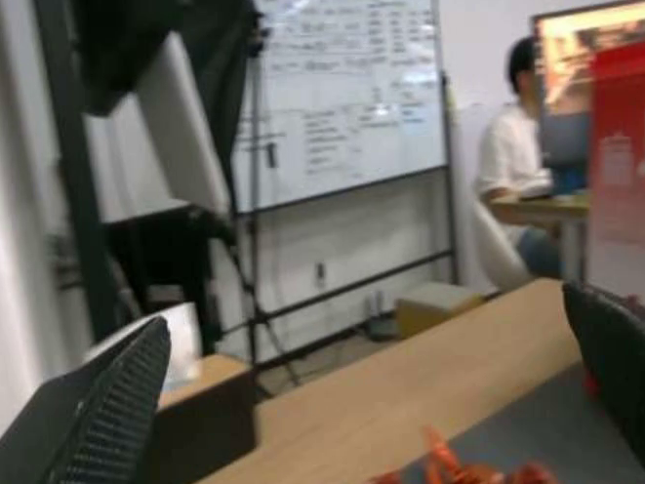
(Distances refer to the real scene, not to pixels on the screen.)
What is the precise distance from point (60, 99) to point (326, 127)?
2.05 m

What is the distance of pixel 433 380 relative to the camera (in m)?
0.64

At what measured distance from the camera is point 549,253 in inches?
75.45

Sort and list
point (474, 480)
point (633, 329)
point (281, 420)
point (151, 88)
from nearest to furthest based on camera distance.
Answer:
point (633, 329), point (474, 480), point (281, 420), point (151, 88)

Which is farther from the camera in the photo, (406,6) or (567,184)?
(406,6)

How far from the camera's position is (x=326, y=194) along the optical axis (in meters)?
2.68

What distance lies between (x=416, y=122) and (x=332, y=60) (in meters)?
0.64

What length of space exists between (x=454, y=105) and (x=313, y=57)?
1.02 m

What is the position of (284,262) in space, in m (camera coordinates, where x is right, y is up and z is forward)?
(-0.224, -0.095, 2.775)

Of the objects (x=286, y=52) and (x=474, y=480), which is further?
(x=286, y=52)

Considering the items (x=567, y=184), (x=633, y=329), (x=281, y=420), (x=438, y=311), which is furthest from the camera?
(x=438, y=311)

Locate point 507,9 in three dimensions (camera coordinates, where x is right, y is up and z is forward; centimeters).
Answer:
(130.3, 122.5, 337.4)

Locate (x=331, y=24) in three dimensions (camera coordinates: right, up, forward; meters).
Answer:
(0.047, 0.880, 2.606)

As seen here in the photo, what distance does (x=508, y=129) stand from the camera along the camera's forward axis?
7.003 ft

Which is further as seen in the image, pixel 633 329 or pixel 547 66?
pixel 547 66

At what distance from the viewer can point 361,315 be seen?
3077 mm

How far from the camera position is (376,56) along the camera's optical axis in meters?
2.76

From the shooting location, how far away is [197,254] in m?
2.13

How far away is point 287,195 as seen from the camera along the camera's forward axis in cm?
255.8

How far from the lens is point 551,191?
156.6cm

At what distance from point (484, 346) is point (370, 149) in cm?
215.8

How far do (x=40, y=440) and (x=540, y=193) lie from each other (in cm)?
173.4

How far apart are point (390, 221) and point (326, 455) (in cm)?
264.3
